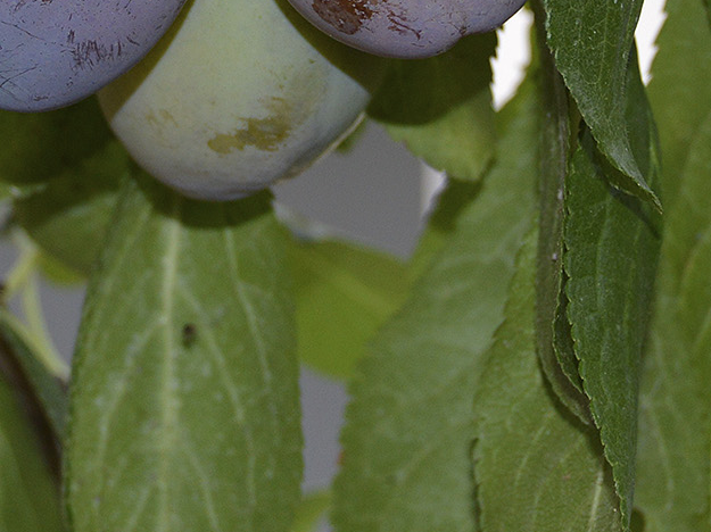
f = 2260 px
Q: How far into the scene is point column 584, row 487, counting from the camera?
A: Roughly 23.7 cm.
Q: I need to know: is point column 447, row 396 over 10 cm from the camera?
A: Yes.
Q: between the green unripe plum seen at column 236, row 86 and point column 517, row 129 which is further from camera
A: Point column 517, row 129.
